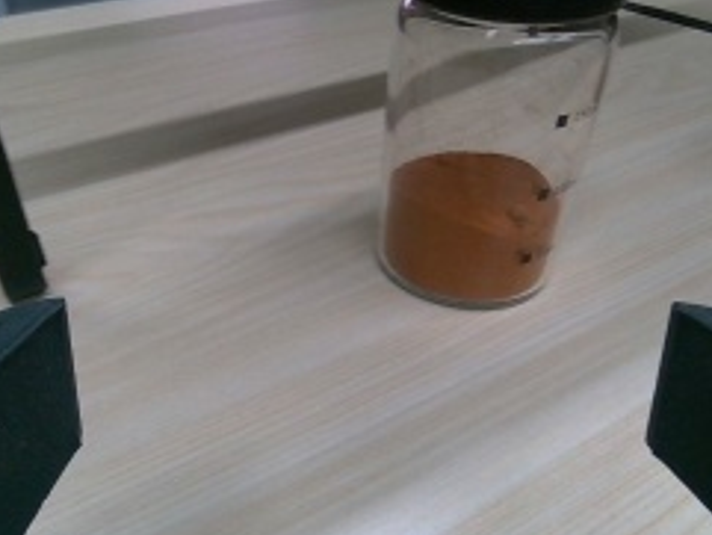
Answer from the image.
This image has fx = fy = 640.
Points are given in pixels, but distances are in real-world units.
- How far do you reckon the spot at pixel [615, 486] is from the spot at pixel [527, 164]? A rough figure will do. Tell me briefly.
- The distance is about 9 cm.
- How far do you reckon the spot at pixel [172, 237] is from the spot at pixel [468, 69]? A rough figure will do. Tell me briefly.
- The distance is about 14 cm.
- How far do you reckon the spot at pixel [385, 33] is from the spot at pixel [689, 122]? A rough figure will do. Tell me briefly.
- The distance is about 25 cm.
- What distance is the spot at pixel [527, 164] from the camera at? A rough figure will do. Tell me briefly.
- Its depth is about 20 cm.
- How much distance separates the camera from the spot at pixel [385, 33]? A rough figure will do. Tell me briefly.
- It's about 53 cm away.
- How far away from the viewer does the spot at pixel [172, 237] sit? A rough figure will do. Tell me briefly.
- Looks like 26 cm.
